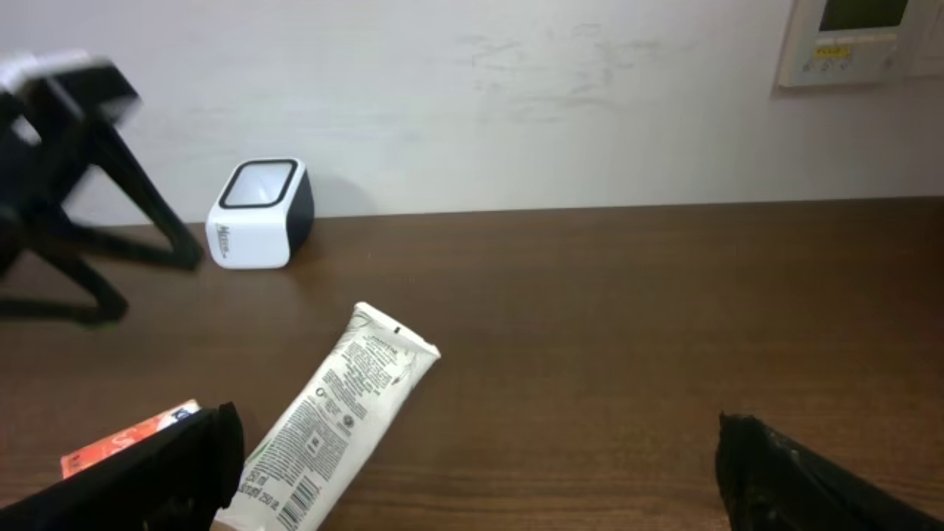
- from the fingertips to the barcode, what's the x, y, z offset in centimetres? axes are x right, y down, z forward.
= (-8.4, 8.5, 14.4)
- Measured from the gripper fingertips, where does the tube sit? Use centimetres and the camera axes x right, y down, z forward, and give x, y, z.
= (-8.3, 6.7, 16.4)
